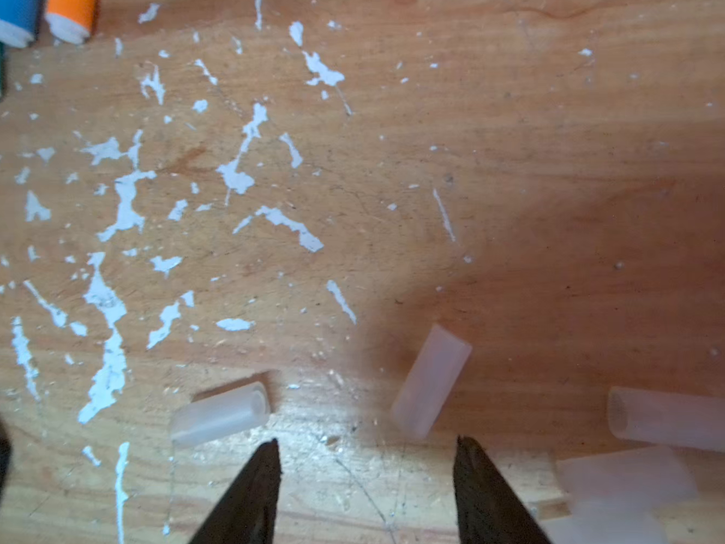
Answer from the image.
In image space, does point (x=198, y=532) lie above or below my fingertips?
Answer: In the picture, point (x=198, y=532) is below the fingertips.
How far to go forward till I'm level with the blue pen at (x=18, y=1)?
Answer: Roughly 13.9 cm.
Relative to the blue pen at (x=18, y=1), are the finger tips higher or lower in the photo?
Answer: The finger tips are lower in the photo.
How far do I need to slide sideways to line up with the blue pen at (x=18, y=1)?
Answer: Roughly 15.9 cm left.
